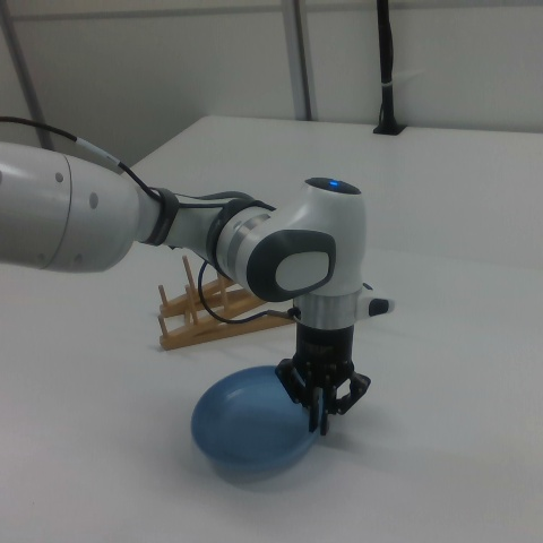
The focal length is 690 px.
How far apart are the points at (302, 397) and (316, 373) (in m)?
0.049
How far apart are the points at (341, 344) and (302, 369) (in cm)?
7.9
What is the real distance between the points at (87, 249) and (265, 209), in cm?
24.8
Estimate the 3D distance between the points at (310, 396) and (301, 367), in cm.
4.2
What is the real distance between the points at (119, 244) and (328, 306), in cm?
29.0
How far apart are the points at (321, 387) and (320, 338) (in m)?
0.091
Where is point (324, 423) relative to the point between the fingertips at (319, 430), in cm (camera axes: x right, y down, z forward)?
0.5, -1.4, -2.1
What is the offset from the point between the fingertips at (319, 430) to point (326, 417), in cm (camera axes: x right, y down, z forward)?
0.8, -2.2, -2.1
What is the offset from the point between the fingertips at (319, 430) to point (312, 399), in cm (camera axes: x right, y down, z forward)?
-1.1, -4.8, -3.1
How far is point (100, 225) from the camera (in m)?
0.614
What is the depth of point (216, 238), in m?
0.803
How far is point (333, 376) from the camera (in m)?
0.901
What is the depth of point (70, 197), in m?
0.599
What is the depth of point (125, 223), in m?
0.635
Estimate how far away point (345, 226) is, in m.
0.795
